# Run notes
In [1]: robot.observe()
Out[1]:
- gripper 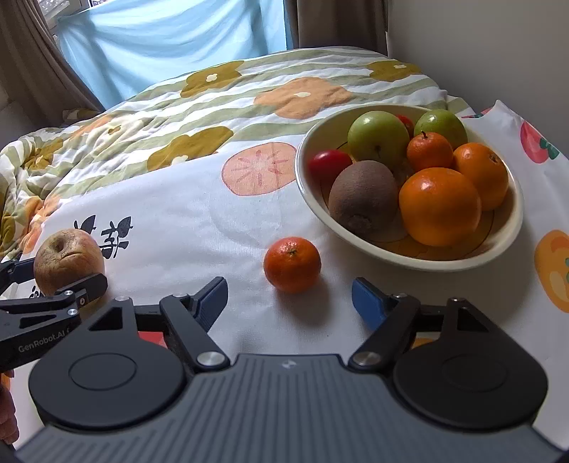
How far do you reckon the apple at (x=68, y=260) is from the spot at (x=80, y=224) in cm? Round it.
14
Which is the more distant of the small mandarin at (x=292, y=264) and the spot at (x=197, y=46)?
spot at (x=197, y=46)
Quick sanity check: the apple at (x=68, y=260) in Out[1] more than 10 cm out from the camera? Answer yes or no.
yes
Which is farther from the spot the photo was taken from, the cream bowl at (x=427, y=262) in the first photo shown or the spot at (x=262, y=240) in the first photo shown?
spot at (x=262, y=240) in the first photo shown
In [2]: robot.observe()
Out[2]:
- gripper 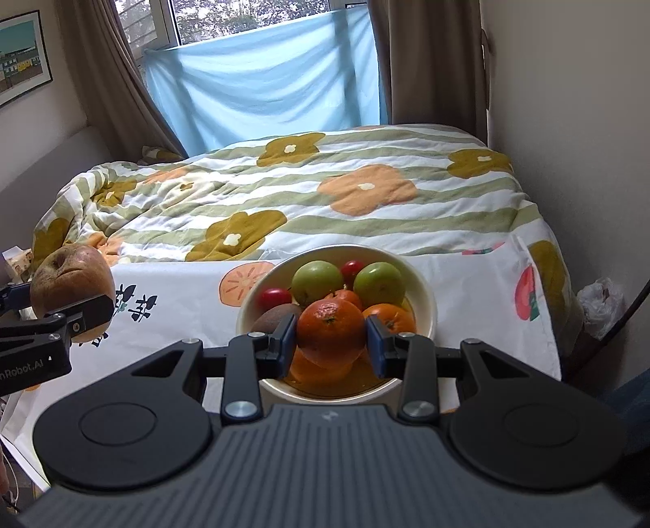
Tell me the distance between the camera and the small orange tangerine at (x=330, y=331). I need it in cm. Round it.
13
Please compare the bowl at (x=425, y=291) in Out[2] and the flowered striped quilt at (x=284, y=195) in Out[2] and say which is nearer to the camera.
bowl
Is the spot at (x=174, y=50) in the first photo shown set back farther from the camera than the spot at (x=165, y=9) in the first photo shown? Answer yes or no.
yes
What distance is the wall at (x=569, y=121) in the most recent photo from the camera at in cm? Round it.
62
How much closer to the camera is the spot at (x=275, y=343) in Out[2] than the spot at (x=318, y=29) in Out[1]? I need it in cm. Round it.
101
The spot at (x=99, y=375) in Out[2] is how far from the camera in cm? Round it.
30
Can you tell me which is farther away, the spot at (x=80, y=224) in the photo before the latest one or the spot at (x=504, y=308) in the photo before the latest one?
spot at (x=80, y=224) in the photo before the latest one
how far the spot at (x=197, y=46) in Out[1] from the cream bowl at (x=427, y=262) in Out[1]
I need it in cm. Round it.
156
